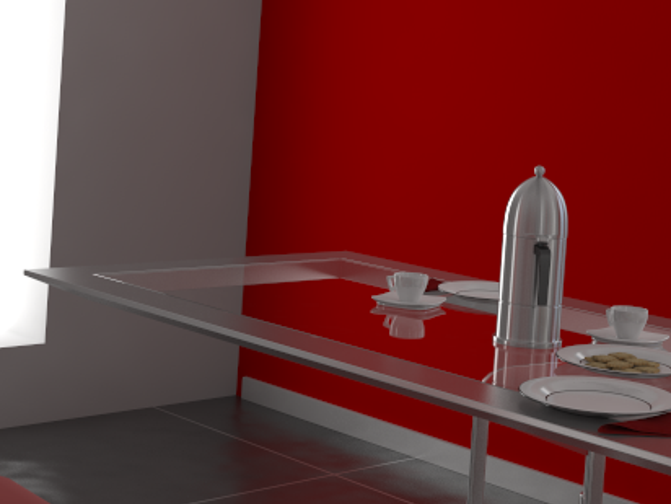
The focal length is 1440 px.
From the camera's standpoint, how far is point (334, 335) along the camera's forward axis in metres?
2.32

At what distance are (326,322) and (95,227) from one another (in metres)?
3.34

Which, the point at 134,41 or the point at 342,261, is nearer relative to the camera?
the point at 342,261

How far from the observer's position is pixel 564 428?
1.81 m

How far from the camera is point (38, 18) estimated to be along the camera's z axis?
219 inches

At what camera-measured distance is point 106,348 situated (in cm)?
576

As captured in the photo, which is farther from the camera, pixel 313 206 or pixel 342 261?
pixel 313 206

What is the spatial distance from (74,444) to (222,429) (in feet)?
1.89

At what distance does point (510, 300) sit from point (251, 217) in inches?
151

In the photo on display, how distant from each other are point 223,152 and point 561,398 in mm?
4147

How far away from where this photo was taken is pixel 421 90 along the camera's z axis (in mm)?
5294

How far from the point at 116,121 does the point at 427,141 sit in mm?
1226

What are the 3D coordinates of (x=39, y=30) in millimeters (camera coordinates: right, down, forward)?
(-1112, -841, 5555)

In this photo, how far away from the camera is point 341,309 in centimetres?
256

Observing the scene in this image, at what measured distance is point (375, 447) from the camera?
5.49 meters

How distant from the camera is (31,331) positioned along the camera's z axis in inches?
222

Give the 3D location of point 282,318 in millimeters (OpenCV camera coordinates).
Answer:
(-86, 109, 2439)

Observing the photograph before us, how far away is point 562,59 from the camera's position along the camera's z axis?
4768mm

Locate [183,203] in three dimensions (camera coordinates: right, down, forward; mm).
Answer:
(-604, -200, 5888)

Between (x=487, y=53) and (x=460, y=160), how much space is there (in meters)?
0.40
